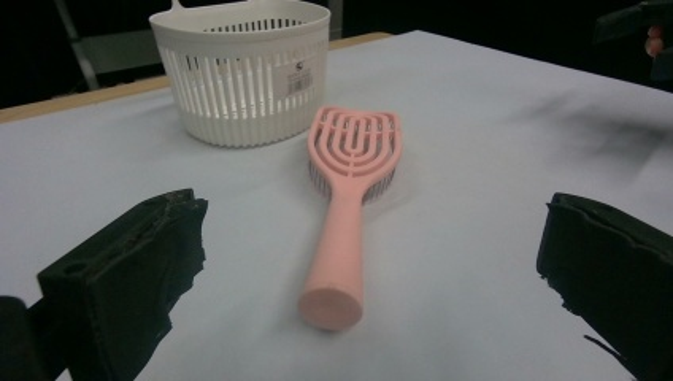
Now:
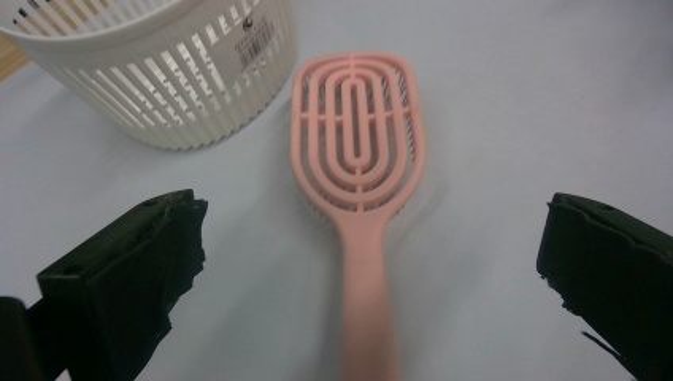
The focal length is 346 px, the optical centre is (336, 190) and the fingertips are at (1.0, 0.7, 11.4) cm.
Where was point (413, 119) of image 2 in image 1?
[395, 136]
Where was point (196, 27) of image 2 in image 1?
[270, 51]
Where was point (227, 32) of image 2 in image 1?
[286, 63]
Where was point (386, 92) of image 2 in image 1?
[380, 127]
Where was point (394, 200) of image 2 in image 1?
[375, 172]
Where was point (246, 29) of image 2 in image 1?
[298, 69]
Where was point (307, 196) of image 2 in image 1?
[315, 163]
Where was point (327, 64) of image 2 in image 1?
[343, 109]
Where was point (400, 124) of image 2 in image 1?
[386, 137]
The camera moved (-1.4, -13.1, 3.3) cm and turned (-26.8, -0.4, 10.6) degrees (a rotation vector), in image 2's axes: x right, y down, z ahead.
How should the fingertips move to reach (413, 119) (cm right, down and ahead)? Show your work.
In image 1: (395, 136)
Lens distortion: small
Without the rotation = (395, 136) rotated by (26.8, 0.4, -10.6) degrees = (380, -71)
Disparity in y = -71 − 119 = -190 px
Pixels from centre = -71 − 190 = -261 px
Depth = (focal length × move down − pixels from centre × move ahead) / disparity = (346 × (-13.1) − (-261) × 3.3) / (-190) = (-4532.6 − (-861.3)) / (-190) = -3671.3 / (-190) = 19.3 cm
Right of the camera = (x − centre x) × depth / focal length = (413 − 336) × 19.3 / 346 = 4.3 cm
Down from the camera = (y − centre y) × depth / focal length = (119 − 190) × 19.3 / 346 = -4.0 cm
Offset = (right, down, depth) − fingertips = (4.3, -4.0, 19.3) − (1.0, 0.7, 11.4) = (3.3, -4.7, 7.9) cm
Would closing now pinch that exact spot? no
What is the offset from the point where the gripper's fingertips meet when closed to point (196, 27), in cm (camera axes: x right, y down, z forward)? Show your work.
In image 1: (270, 51)
Lens distortion: small
Without the rotation = (270, 51) rotated by (26.8, 0.4, -10.6) degrees = (195, -178)
Disparity in y = -178 − 27 = -205 px
Pixels from centre = -178 − 190 = -368 px
Depth = (focal length × move down − pixels from centre × move ahead) / disparity = (346 × (-13.1) − (-368) × 3.3) / (-205) = (-4532.6 − (-1214.4)) / (-205) = -3318.2 / (-205) = 16.2 cm
Right of the camera ≈ -6.7 cm
Down from the camera ≈ -7.7 cm
Offset = (right, down, depth) − fingertips = (-6.7, -7.7, 16.2) − (1.0, 0.7, 11.4) = (-7.7, -8.4, 4.8) cm
Would closing now pinch that exact spot? no
